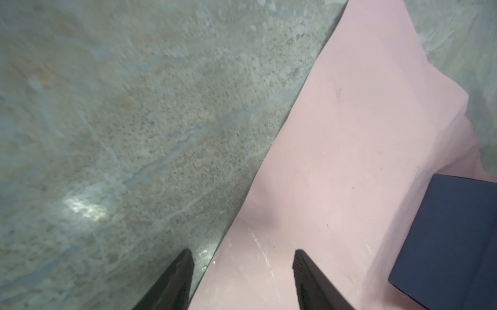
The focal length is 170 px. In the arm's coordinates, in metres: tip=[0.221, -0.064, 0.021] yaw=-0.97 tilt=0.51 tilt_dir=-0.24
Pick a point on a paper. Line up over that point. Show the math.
Paper: pixel (377, 128)
Going straight down, the gripper lands at: (233, 243)
Gap right in the image ≈ 0.128 m
Gap up in the image ≈ 0.067 m
Image right, in the arm's axes = (cos(yaw), sin(yaw)) = (cos(-0.97), sin(-0.97)) = (0.565, -0.825)
Image up, in the arm's axes = (-sin(yaw), cos(yaw)) = (0.825, 0.565)
Move = gap right * image right + gap up * image up = 0.128 * (0.565, -0.825) + 0.067 * (0.825, 0.565) = (0.128, -0.068) m
New position = tip + move = (0.221, -0.064) + (0.128, -0.068) = (0.349, -0.132) m
Length of the move = sqrt(0.128^2 + (-0.068)^2) = 0.145 m
Lined up before the move (within 0.02 m)? 0.145 >= 0.02, so no
